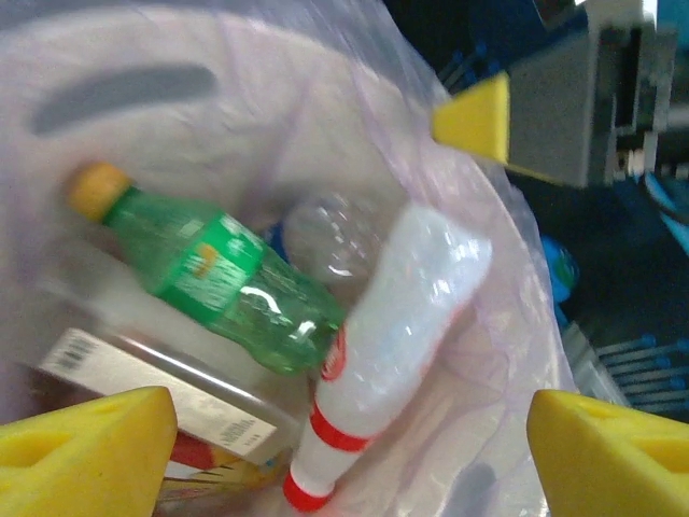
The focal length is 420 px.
How far is pixel x=62, y=261 from me, looking through this camera, in inches? Tell me briefly. Answer: Depth: 8.6 in.
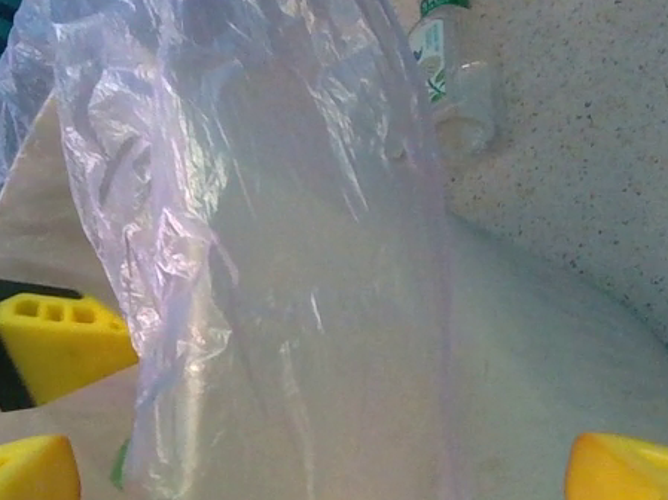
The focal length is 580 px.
How far is pixel x=235, y=33 from me, looking through this camera, in inches? Tell me briefly. Answer: Depth: 4.3 in.
